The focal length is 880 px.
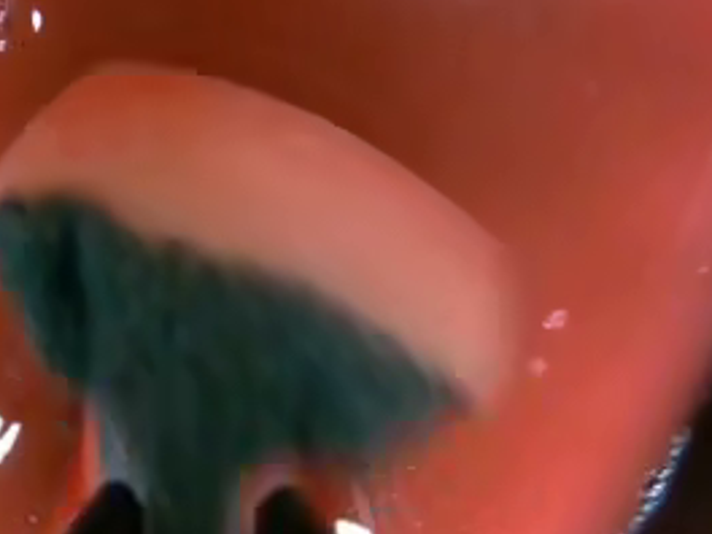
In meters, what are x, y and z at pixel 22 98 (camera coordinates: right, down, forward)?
(-0.049, -0.025, 0.121)

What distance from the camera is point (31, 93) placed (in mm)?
121

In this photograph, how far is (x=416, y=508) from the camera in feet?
0.481

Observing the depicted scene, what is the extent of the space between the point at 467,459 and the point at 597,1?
0.071 metres

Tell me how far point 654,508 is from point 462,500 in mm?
29

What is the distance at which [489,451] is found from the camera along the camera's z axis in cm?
14.4

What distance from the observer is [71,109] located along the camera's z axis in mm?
118

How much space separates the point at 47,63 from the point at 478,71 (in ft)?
0.201

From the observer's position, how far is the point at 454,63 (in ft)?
0.409

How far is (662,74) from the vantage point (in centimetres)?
12.7

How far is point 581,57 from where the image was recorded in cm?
12.5

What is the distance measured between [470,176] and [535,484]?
0.051 m

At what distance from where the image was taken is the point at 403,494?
5.73 inches

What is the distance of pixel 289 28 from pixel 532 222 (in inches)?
1.76

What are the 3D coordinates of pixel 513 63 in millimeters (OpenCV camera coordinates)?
(21, -28, 125)

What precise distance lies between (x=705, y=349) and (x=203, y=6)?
0.089 m

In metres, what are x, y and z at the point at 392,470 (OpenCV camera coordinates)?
(0.005, 0.032, 0.143)

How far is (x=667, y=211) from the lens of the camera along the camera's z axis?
133mm
